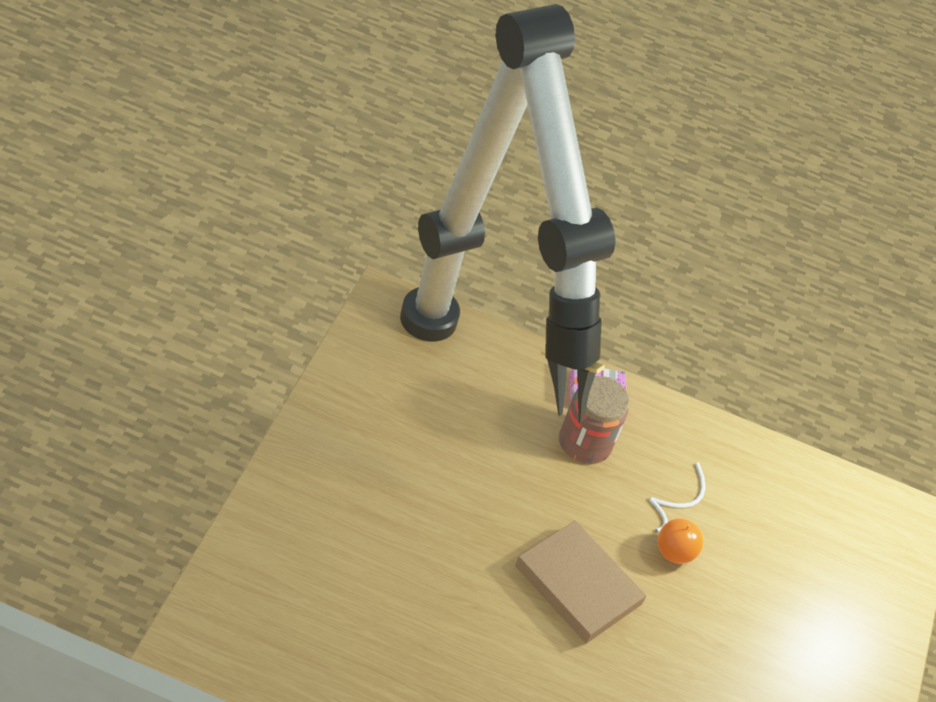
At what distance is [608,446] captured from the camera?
227.6 cm

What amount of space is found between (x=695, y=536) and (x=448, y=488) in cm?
34.7

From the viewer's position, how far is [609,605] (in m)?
2.124

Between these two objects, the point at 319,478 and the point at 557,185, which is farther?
the point at 319,478

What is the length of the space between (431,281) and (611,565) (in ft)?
1.610

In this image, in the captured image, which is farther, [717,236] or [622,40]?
[622,40]

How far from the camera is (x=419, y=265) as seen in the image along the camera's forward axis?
3.363 m

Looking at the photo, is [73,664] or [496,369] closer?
[73,664]

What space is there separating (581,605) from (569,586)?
31mm

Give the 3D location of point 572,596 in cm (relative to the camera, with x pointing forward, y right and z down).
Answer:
(212.2, 13.9, 32.6)

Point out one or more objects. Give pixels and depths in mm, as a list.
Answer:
- jar (597,422): 2228 mm

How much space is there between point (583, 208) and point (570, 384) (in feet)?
1.571

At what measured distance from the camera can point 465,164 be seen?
2128mm

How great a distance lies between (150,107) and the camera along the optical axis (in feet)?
11.546

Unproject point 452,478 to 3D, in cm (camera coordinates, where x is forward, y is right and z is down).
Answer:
(224.1, -2.1, 17.9)

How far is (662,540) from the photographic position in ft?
7.194

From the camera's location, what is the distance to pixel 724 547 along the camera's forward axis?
7.391 ft

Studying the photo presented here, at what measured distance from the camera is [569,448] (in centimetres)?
228.7
